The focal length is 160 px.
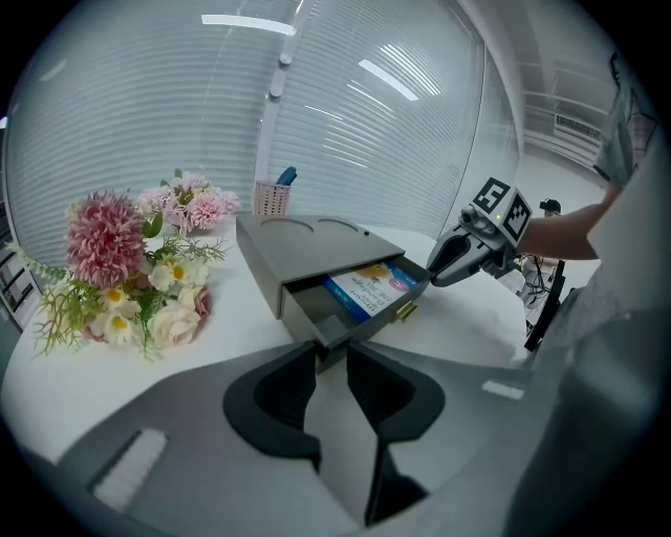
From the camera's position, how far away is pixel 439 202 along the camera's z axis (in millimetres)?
809

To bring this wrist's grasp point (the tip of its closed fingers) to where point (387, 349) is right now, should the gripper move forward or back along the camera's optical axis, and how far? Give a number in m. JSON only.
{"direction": "back", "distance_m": 0.028}

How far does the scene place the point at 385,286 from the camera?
181 millimetres

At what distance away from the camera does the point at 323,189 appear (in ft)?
1.60

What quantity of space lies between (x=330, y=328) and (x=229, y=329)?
0.09 metres

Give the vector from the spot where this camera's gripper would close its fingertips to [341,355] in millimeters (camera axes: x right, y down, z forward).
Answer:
(0, 18, 7)

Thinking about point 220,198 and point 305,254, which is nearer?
point 305,254

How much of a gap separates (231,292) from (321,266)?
108mm

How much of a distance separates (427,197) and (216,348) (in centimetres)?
97.9

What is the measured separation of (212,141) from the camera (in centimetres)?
27.0

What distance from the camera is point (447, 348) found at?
0.16 metres

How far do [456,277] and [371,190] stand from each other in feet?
1.56

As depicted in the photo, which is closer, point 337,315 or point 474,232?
point 337,315

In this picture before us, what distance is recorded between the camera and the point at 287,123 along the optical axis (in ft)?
1.07

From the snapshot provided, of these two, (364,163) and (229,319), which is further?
(364,163)

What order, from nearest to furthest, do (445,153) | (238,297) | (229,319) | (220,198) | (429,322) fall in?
(229,319) < (238,297) < (429,322) < (220,198) < (445,153)

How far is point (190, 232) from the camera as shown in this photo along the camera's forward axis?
0.801 ft

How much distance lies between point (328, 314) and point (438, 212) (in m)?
1.04

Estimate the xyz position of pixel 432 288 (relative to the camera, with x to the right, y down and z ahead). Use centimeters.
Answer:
(20.5, 4.7, 28.7)

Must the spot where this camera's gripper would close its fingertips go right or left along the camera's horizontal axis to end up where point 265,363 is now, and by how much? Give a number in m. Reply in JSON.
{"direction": "left", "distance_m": 0.039}

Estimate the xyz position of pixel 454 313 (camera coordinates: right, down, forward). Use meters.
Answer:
(0.218, 0.084, 0.232)

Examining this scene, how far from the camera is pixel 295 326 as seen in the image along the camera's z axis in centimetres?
12.5

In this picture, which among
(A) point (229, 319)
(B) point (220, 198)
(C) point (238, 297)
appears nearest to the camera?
(A) point (229, 319)

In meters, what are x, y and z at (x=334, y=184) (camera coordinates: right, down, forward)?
(0.011, -0.275, 0.493)

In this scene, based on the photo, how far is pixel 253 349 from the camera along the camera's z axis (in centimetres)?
11.6

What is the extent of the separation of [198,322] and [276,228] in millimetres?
162

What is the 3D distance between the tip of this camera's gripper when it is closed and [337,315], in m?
0.04
